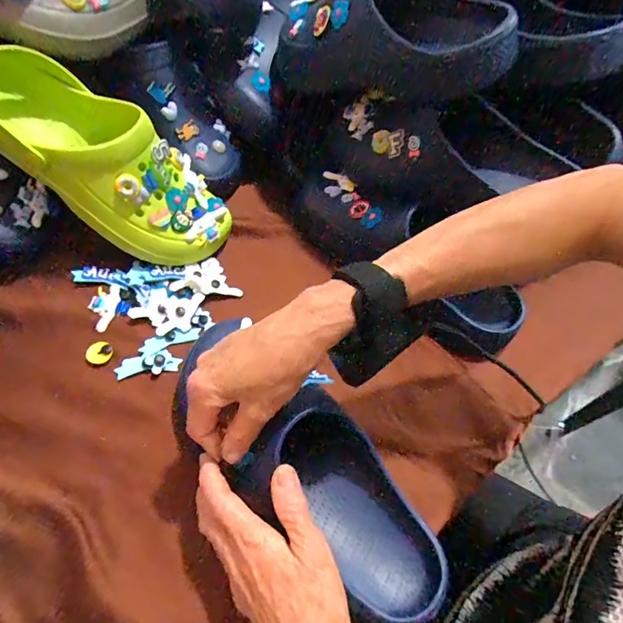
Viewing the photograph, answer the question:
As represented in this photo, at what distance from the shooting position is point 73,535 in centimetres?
35.1

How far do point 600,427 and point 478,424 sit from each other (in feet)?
2.81

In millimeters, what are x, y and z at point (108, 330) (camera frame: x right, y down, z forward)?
(-217, 21, 459)

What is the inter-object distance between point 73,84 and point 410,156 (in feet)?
1.16

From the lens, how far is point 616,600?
20.4cm

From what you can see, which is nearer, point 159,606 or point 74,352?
point 159,606

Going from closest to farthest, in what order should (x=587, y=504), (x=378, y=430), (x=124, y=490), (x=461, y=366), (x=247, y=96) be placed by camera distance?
(x=124, y=490) < (x=378, y=430) < (x=461, y=366) < (x=247, y=96) < (x=587, y=504)

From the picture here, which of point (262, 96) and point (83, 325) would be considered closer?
point (83, 325)

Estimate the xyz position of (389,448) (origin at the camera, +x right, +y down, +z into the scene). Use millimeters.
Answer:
(75, 131, 413)

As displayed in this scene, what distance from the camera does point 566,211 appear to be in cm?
27.8

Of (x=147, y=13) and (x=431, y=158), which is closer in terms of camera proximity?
(x=431, y=158)

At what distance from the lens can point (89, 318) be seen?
465mm

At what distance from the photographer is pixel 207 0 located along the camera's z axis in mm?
500

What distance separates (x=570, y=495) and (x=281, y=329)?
1.07 metres

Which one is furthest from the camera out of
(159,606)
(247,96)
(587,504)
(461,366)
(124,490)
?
(587,504)

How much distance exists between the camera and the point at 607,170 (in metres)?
0.29

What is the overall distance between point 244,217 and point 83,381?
10.88 inches

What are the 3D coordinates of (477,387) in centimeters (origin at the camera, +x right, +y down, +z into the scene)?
(17.6, 8.1, 46.2)

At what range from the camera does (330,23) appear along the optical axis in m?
0.46

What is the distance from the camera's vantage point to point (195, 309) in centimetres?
48.0

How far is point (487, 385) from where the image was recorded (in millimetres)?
464

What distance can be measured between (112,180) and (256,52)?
27.0 centimetres

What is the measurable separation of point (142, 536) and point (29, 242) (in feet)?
1.09
